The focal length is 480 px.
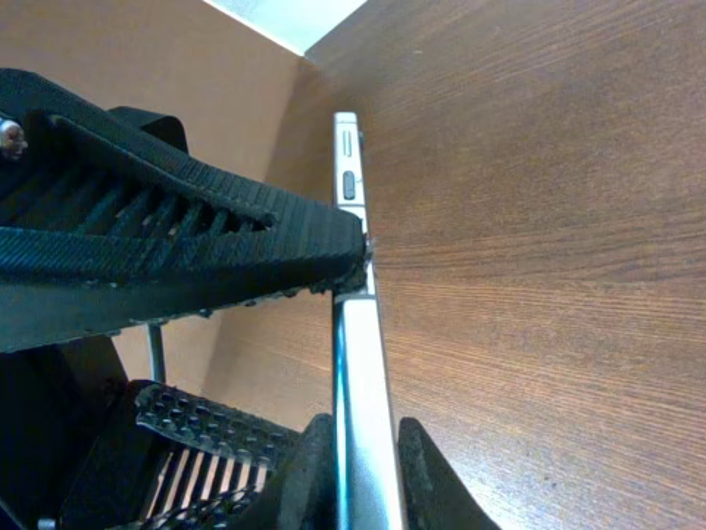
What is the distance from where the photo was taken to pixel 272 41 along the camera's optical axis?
2.810 ft

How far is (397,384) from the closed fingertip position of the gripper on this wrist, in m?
0.306

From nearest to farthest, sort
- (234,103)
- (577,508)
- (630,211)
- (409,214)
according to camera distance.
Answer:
(577,508)
(630,211)
(409,214)
(234,103)

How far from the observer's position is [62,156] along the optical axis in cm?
8.8

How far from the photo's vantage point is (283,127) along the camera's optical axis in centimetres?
84.4

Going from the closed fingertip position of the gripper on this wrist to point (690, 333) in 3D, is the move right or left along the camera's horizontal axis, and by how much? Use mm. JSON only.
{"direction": "right", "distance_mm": 162}

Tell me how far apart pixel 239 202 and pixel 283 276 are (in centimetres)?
1.6

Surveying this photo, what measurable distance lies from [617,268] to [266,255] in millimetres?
256

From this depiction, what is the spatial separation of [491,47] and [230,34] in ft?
1.831

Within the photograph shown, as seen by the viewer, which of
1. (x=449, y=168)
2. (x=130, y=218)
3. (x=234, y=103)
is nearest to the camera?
(x=130, y=218)

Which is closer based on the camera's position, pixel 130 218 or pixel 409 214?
pixel 130 218

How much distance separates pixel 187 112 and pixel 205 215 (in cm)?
78.7

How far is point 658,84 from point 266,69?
70.3 cm

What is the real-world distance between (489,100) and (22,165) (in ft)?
1.271

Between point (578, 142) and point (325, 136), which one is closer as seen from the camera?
point (578, 142)

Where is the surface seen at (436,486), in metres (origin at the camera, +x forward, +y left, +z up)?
(0.064, -0.011, -0.030)

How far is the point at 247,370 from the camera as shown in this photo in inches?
25.76

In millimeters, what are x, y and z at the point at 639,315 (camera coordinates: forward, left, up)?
(249, -154, -27)

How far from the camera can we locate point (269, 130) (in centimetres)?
85.2

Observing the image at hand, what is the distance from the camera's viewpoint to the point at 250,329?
2.259 ft

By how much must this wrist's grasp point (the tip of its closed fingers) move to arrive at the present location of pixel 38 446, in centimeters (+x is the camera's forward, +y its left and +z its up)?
(2.6, 8.1, -1.0)

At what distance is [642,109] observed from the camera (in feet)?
0.933

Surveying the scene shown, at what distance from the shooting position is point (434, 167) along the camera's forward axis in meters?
0.441

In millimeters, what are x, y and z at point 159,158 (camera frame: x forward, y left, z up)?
(84, 33, 18)

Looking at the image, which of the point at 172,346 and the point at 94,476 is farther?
the point at 172,346

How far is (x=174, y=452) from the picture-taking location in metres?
0.142

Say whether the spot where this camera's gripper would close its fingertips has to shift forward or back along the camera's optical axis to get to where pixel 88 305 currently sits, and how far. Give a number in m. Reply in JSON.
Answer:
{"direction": "back", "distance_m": 0.032}
